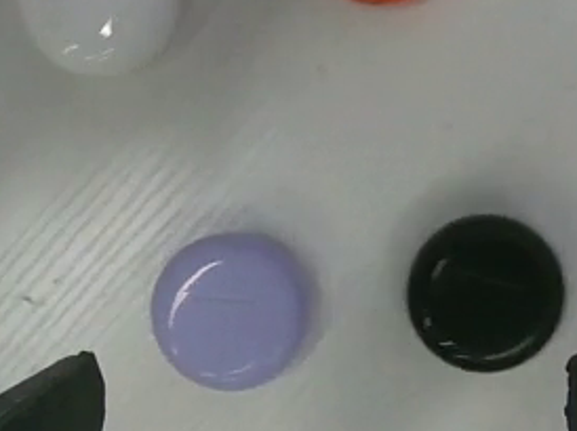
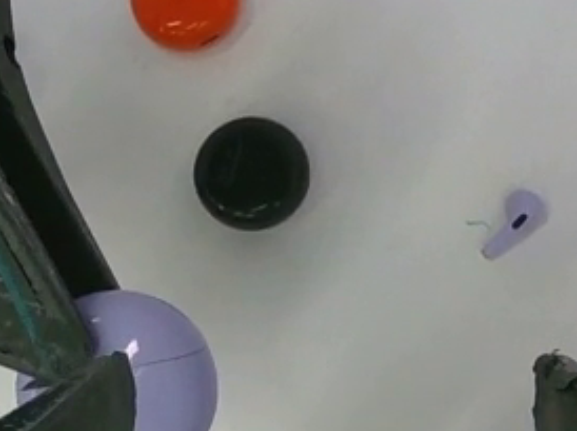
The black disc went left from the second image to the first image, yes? no
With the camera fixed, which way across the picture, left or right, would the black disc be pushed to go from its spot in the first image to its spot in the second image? left
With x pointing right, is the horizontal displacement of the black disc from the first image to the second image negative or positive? negative
